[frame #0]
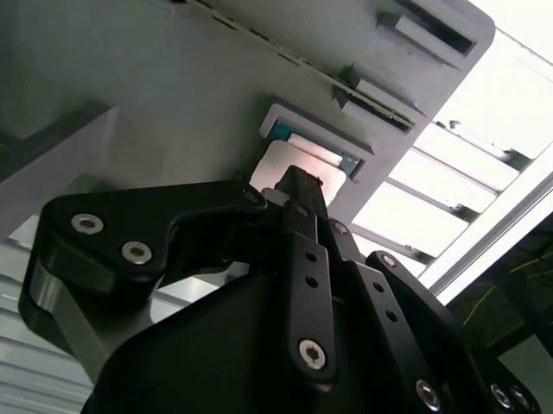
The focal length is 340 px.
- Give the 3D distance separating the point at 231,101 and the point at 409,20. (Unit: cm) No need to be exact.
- approx. 9 cm
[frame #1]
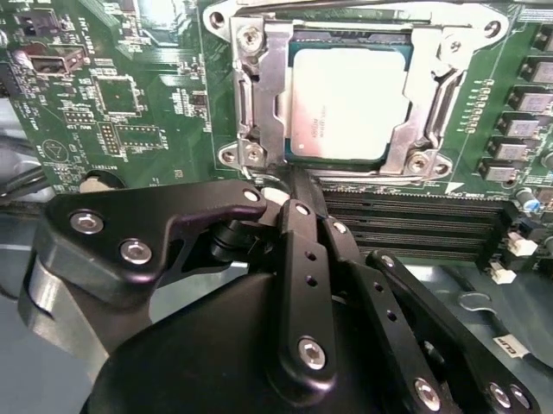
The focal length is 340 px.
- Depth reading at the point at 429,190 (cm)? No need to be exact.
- approx. 16 cm
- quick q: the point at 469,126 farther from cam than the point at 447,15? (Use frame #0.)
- yep
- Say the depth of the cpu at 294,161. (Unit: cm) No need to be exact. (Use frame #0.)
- approx. 17 cm
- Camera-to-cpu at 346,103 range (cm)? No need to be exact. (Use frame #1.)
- approx. 13 cm
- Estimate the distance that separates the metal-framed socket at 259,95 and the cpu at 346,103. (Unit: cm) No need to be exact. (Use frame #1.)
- approx. 3 cm
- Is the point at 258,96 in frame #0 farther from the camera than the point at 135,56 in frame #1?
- yep
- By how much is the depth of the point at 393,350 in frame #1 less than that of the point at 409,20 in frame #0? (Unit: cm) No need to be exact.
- 5 cm
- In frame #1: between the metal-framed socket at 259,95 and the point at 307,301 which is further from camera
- the metal-framed socket at 259,95
